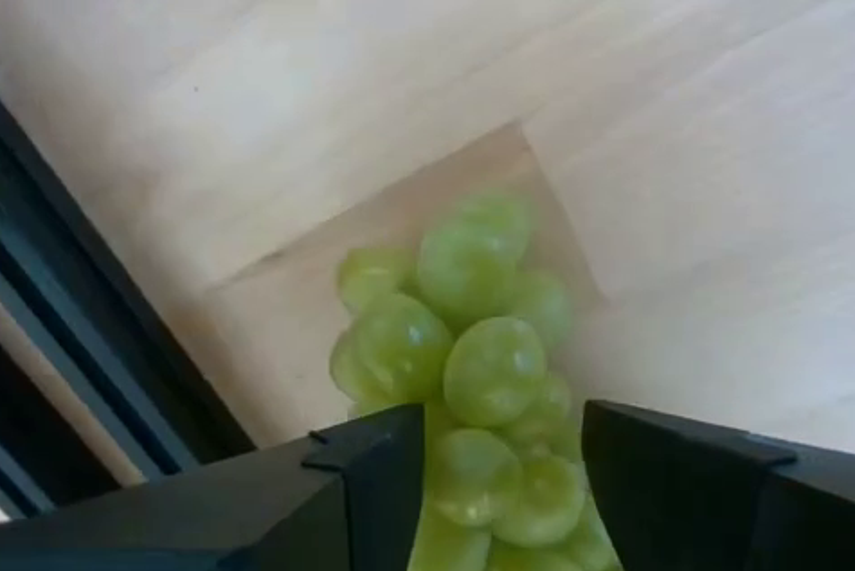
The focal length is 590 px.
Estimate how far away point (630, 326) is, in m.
0.140
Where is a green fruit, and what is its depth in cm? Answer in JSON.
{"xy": [495, 362], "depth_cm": 10.1}
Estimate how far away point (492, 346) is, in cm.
10.2
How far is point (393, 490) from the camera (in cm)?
8.2
